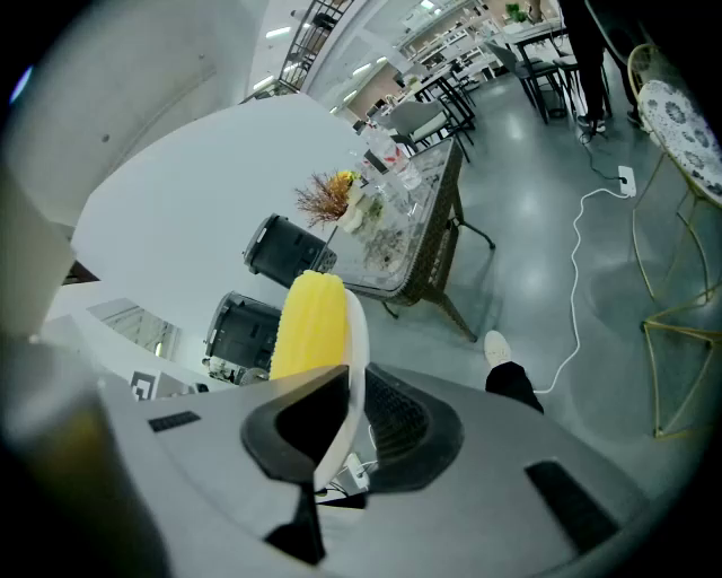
<question>Estimate depth: point <456, 241>.
A. 303 millimetres B. 693 millimetres C. 458 millimetres D. 1048 millimetres</question>
<answer>B. 693 millimetres</answer>
<question>Estimate depth: point <481, 241>.
A. 895 millimetres B. 1369 millimetres C. 3199 millimetres D. 2092 millimetres</question>
<answer>A. 895 millimetres</answer>
<question>Estimate depth: point <450, 175>.
A. 414 millimetres B. 684 millimetres</question>
<answer>A. 414 millimetres</answer>
<question>Estimate depth: point <433, 155>.
A. 353 millimetres B. 497 millimetres</question>
<answer>B. 497 millimetres</answer>
<question>Estimate depth: point <318, 158>.
A. 3667 millimetres B. 6219 millimetres C. 10548 millimetres D. 2162 millimetres</question>
<answer>D. 2162 millimetres</answer>
<question>Estimate depth: point <401, 220>.
A. 481 millimetres B. 302 millimetres</question>
<answer>A. 481 millimetres</answer>
